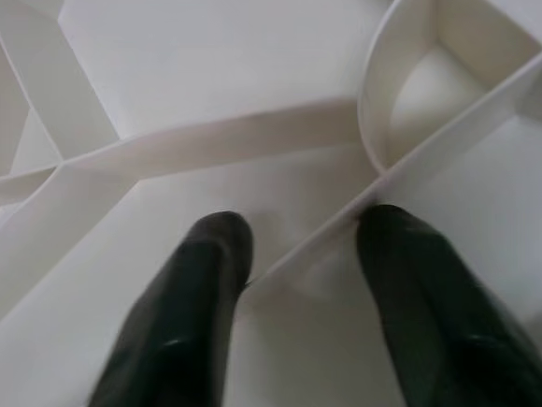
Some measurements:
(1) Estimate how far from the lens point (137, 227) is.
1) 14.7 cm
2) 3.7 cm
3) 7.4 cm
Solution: 1) 14.7 cm
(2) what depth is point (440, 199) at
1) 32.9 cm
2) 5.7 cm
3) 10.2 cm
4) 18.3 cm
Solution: 3) 10.2 cm
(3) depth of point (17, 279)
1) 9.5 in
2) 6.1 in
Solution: 2) 6.1 in
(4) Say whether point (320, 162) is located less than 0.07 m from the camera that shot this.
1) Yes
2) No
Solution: 2) No
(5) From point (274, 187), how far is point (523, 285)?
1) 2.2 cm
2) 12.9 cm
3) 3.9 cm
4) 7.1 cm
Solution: 4) 7.1 cm
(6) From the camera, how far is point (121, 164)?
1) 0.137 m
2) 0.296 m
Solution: 1) 0.137 m
